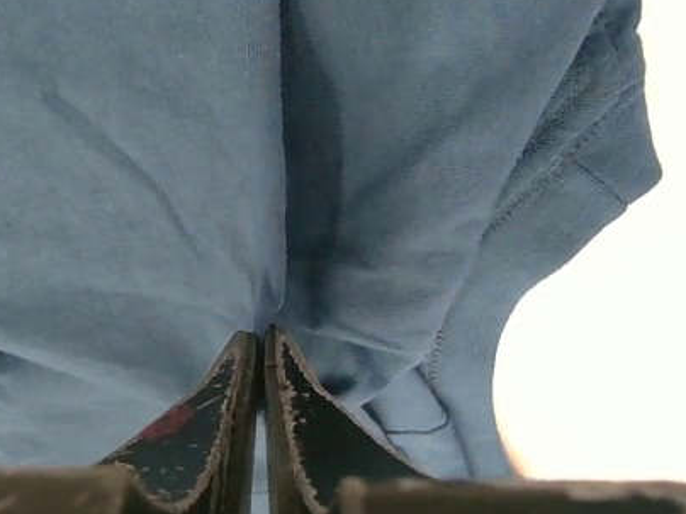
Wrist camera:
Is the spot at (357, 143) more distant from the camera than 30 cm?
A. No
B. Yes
A. No
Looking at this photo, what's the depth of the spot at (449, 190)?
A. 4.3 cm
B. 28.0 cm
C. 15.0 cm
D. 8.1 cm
C. 15.0 cm
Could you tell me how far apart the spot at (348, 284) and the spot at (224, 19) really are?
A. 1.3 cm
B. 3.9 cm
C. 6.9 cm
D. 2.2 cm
C. 6.9 cm
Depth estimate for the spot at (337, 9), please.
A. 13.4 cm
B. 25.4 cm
A. 13.4 cm
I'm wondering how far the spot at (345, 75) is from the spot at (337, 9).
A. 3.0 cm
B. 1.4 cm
B. 1.4 cm
